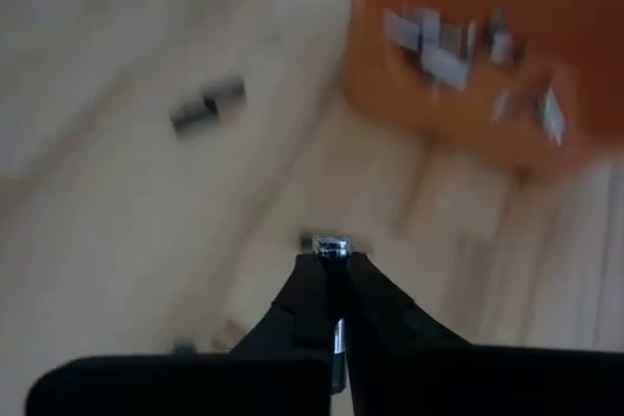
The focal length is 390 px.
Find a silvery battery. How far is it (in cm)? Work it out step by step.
Pixel: (443, 64)
Edges: (421, 54), (468, 78)
Size in the image = sqrt((468 - 421)**2 + (78 - 54)**2) = 53 px
True size ~ 3.8 cm
Distance from the camera = focal length * true size / size in the image = 390 * 3.8 / 53 = 28.0 cm
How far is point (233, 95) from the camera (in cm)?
26.1
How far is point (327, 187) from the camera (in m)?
0.246
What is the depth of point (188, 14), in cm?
29.7
